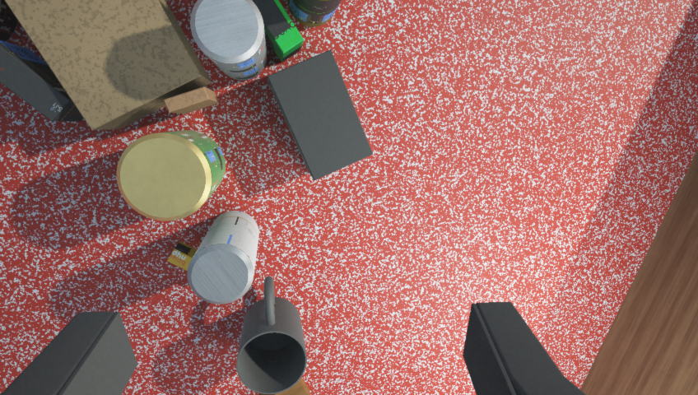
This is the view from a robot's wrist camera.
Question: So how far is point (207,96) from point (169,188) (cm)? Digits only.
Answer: 9.0

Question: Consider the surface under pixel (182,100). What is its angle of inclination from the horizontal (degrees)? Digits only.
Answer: 0

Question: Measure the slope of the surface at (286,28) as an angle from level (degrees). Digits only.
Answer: 0

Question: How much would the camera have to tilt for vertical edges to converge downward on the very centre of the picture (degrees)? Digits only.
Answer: 15

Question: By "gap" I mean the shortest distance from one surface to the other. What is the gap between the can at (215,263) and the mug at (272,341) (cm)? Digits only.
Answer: 2.6

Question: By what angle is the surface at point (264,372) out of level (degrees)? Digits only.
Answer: 89

